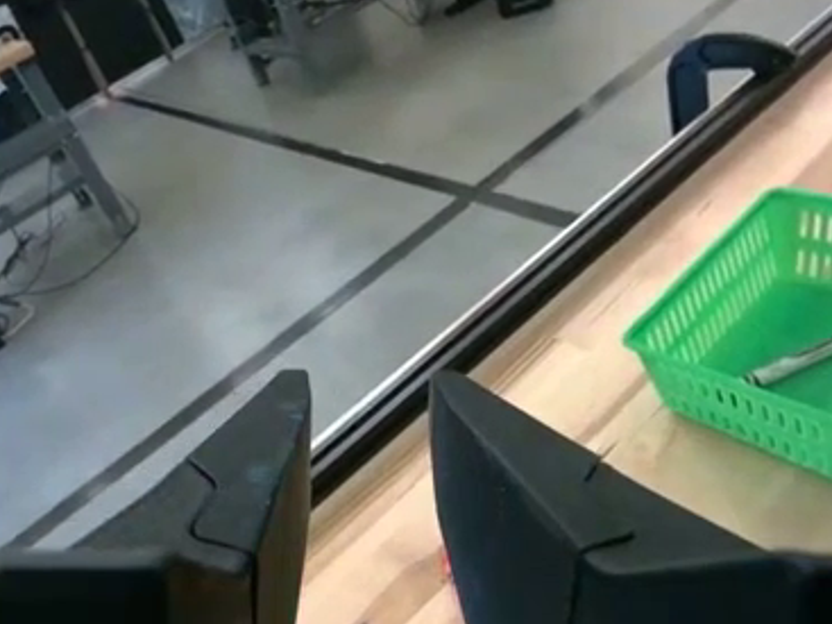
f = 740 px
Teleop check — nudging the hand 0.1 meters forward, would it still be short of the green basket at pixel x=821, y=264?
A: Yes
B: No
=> A
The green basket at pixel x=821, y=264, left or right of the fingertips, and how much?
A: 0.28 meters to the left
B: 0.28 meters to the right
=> B
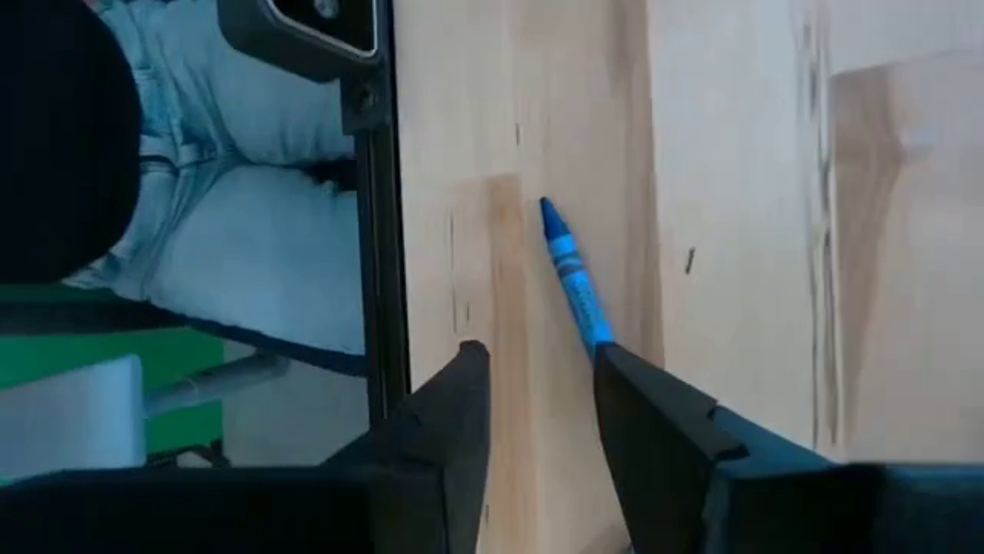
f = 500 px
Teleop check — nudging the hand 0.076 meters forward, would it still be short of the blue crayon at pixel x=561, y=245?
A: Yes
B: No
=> B
